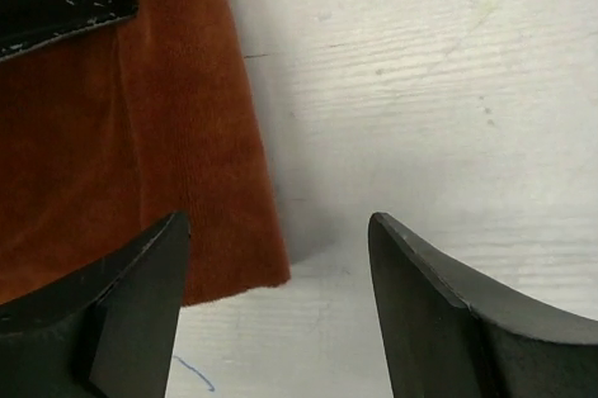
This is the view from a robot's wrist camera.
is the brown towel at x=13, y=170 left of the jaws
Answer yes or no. Yes
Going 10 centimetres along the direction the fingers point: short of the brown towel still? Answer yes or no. No
